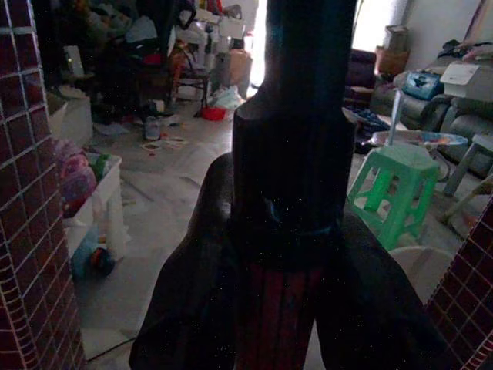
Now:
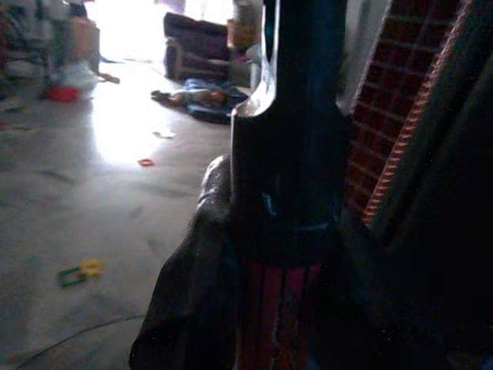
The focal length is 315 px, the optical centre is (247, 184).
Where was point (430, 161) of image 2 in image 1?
out of view
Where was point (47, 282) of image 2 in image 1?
hidden
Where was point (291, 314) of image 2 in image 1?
on the gripper
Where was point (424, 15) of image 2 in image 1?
out of view
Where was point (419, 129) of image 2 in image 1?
out of view
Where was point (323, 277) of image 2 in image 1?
on the gripper
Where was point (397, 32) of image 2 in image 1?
out of view
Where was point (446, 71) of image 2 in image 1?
out of view
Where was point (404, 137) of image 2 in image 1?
out of view
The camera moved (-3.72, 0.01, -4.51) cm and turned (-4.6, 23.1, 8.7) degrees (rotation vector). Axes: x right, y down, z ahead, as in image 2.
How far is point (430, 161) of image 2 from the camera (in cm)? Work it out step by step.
Same point in image 1: out of view, so can't triangulate
Depth ≈ 80.8 cm
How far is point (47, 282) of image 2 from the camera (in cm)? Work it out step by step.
Same point in image 1: hidden, so can't triangulate
Depth ≈ 100.9 cm
